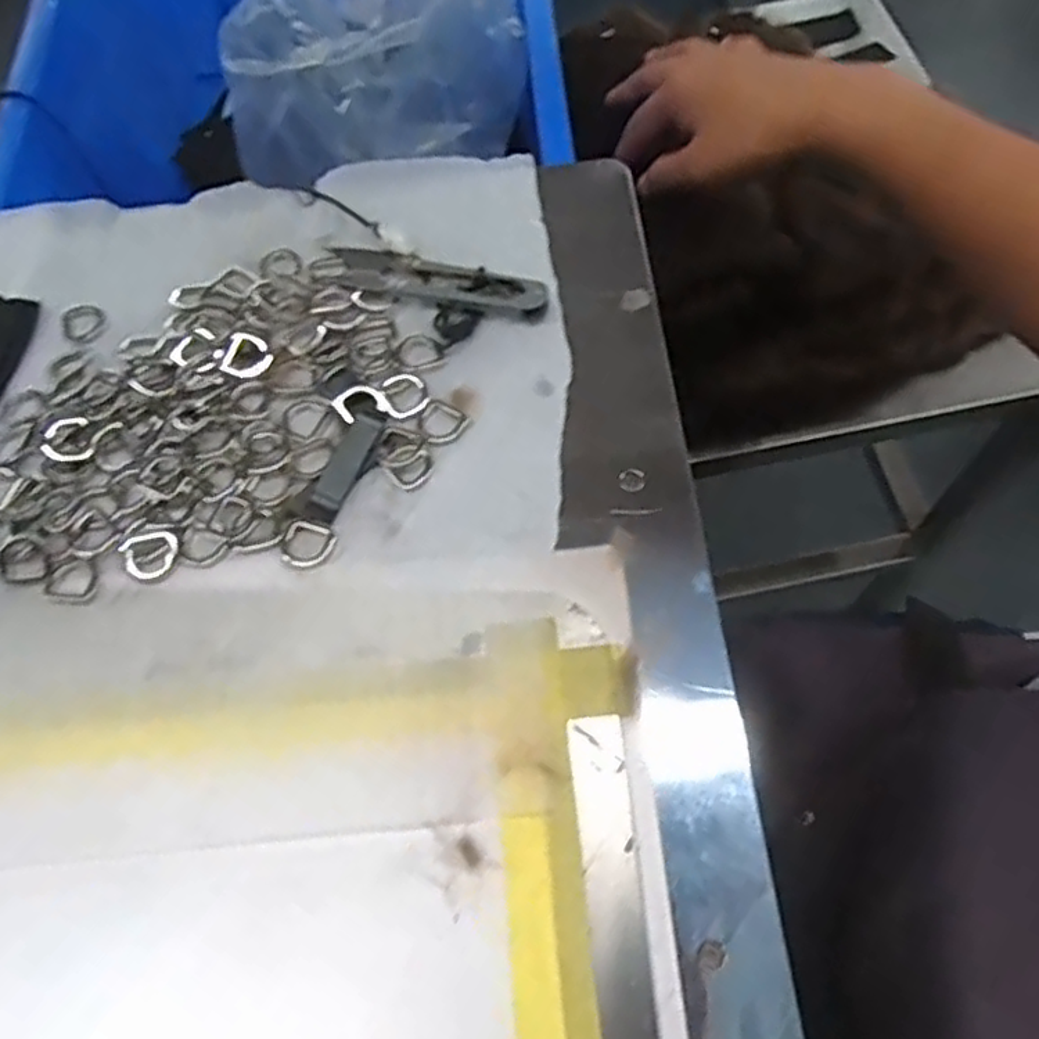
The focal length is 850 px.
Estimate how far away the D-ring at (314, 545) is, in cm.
31.5
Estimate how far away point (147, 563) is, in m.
0.31
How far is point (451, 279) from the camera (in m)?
0.36
